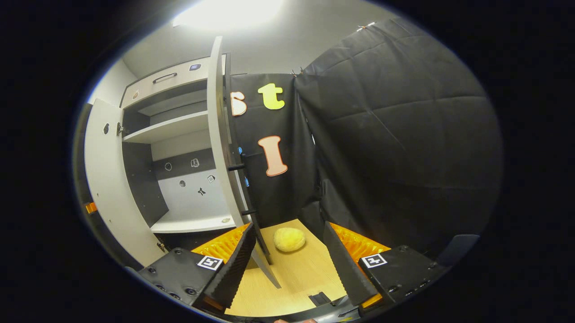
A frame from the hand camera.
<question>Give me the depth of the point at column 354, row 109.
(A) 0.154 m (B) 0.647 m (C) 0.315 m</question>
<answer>(B)</answer>
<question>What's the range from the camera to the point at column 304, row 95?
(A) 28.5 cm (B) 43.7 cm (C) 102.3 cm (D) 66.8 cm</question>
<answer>(C)</answer>
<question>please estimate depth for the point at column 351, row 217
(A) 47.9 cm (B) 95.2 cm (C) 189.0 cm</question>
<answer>(B)</answer>
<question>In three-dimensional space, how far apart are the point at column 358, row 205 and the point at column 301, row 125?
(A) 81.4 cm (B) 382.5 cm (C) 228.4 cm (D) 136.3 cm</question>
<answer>(A)</answer>
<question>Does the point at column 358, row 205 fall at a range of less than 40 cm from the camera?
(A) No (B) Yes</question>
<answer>(A)</answer>
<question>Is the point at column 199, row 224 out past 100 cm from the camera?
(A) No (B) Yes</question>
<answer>(A)</answer>
